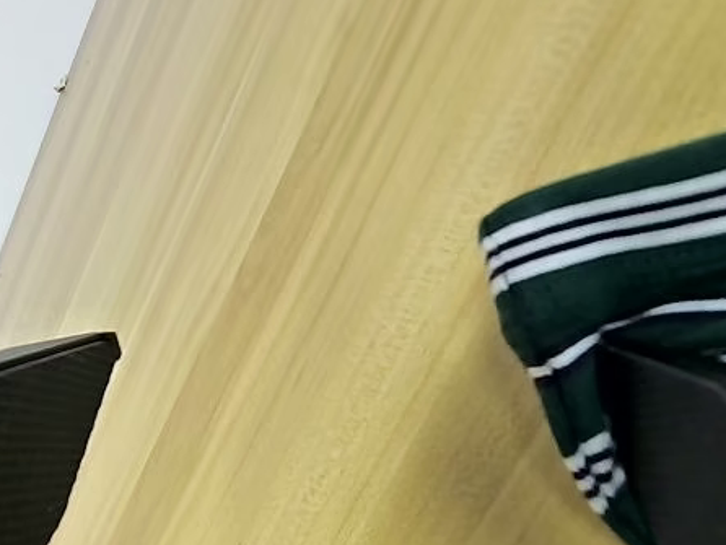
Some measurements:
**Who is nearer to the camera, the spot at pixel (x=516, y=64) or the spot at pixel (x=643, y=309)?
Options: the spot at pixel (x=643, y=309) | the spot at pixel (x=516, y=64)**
the spot at pixel (x=643, y=309)

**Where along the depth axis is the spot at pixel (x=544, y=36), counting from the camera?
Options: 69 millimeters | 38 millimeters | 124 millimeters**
124 millimeters

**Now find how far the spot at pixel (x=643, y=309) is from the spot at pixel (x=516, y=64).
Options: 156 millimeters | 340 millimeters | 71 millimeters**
71 millimeters

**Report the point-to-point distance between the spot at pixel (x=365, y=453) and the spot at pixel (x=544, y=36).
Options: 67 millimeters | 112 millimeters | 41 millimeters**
112 millimeters

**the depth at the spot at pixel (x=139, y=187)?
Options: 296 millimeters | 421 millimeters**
296 millimeters

